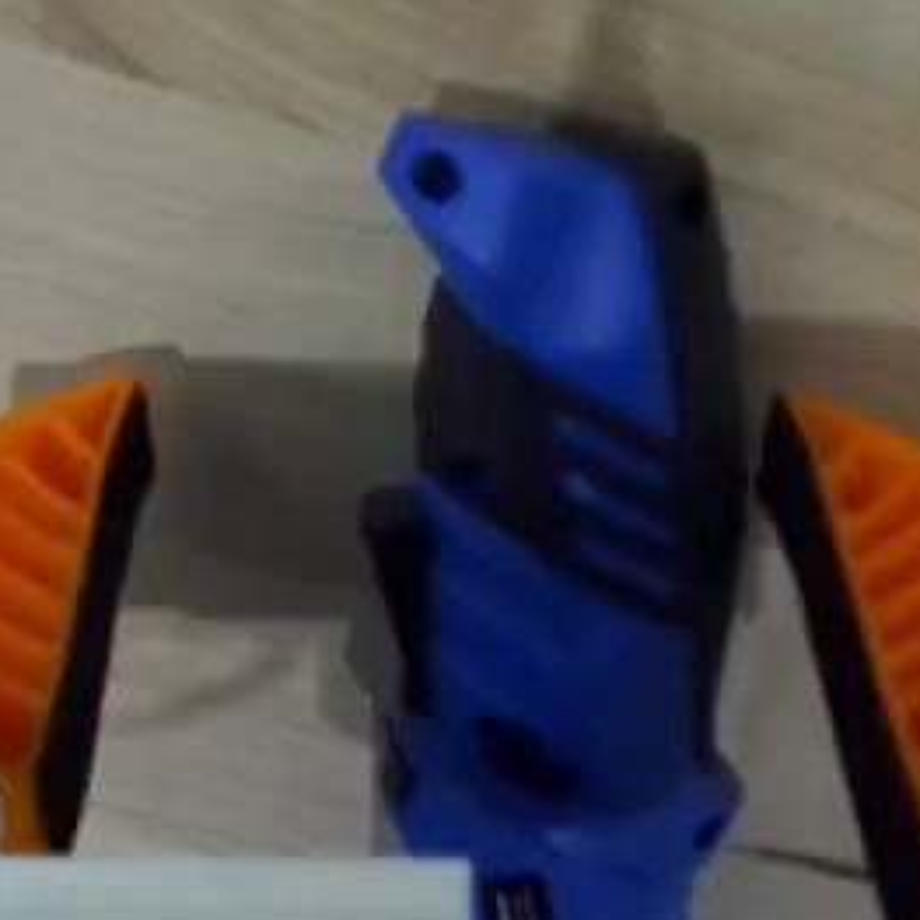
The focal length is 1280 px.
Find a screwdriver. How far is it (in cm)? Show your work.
Location: (543, 432)
Endpoints: (374, 566), (735, 574)
Size in pixels = √((735 - 374)² + (574 - 566)²) = 361 px
Physical size ≈ 5.6 cm
Distance = focal length × physical size / size in pixels = 1280 × 5.6 / 361 = 19.9 cm
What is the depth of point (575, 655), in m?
0.19
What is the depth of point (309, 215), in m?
0.20
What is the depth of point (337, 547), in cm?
21.8
